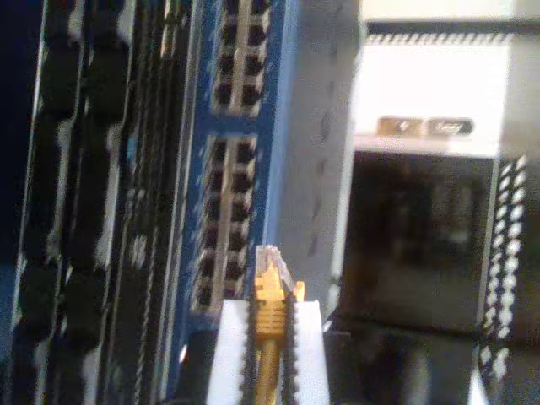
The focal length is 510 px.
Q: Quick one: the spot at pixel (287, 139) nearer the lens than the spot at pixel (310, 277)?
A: Yes
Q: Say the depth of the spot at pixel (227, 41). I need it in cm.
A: 25.8
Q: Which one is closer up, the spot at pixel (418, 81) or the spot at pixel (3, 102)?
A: spot at pixel (3, 102)
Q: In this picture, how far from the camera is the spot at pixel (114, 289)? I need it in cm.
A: 26.0
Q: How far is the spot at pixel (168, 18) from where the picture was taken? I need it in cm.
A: 25.8
